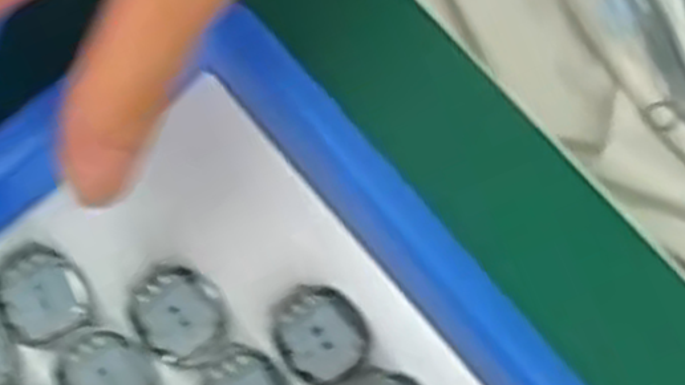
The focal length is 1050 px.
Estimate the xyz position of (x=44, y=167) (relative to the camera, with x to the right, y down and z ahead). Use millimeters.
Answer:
(-85, -7, 293)

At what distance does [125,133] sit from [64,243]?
77 millimetres

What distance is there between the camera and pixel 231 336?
28.7 cm

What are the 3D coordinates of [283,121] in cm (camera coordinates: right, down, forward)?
(-1.7, -2.0, 29.9)

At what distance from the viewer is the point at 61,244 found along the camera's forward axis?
0.297m

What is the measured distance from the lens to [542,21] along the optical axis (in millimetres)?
401

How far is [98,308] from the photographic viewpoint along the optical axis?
296 millimetres

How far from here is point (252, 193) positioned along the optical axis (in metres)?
0.306

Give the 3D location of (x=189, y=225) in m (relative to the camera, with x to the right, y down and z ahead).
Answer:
(-0.045, 0.009, 0.302)

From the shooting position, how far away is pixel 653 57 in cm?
38.3

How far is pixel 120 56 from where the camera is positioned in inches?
8.81

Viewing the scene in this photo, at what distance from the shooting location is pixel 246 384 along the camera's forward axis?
11.13 inches

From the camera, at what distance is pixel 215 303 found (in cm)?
29.1

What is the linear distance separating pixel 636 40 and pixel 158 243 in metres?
0.191
